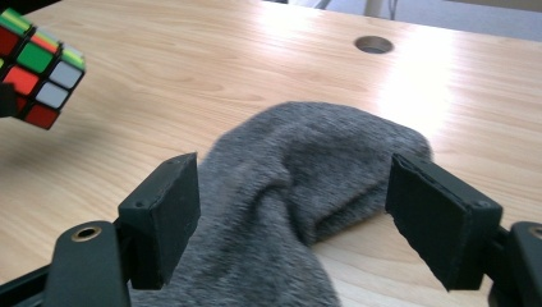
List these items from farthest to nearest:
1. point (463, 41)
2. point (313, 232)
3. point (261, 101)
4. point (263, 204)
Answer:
1. point (463, 41)
2. point (261, 101)
3. point (313, 232)
4. point (263, 204)

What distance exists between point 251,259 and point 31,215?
0.183 m

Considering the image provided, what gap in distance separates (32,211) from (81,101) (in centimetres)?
13.8

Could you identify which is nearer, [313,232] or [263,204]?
[263,204]

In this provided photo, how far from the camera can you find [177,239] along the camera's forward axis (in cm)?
7.9

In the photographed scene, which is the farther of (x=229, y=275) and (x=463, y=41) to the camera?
(x=463, y=41)

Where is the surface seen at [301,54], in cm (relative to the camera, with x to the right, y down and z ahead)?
(3.9, -12.5, 35.2)

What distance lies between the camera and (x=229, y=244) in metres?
0.145

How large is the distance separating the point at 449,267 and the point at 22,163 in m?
0.317

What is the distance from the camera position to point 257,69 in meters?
0.330

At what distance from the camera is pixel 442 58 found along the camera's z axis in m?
0.336

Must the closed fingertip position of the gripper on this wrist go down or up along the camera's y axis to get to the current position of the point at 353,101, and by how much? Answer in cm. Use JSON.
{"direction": "up", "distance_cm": 6.0}

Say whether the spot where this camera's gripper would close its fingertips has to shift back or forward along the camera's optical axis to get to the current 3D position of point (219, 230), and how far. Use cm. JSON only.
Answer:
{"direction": "forward", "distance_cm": 3.2}

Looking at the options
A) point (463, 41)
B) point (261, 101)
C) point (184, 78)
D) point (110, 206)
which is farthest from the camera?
point (463, 41)

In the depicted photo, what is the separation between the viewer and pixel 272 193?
15.0 centimetres

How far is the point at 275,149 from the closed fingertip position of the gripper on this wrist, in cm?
4.4

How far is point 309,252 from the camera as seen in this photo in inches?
6.04

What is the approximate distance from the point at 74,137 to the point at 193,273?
0.670 feet

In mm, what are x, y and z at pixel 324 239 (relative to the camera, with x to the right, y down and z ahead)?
(36, 59, 188)

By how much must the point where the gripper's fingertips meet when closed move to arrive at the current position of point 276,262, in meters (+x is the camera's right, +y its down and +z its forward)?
(-0.006, 0.046, 0.020)

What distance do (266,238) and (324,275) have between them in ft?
0.121

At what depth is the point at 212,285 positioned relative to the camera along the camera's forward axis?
146 millimetres

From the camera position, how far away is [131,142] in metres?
0.256

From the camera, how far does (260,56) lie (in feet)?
1.152

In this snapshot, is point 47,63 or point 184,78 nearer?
point 47,63

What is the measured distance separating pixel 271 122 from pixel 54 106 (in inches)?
7.18

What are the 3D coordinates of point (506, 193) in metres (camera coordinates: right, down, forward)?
(0.178, 0.031, 0.207)
